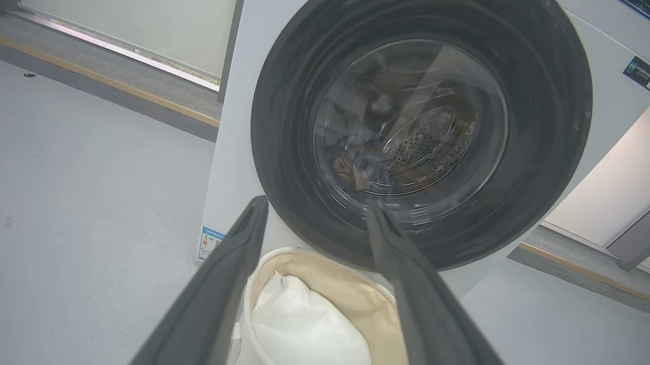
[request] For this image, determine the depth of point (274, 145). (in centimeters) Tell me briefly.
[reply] The camera is 41.0cm from point (274, 145).
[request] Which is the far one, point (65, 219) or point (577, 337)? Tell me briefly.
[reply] The farther one is point (577, 337).
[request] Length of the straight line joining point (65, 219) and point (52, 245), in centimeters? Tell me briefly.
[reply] They're about 9.0cm apart.
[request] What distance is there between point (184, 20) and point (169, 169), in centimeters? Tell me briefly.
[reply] Just about 86.5cm.
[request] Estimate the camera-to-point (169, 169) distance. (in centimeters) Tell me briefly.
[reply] 92.2cm or so.
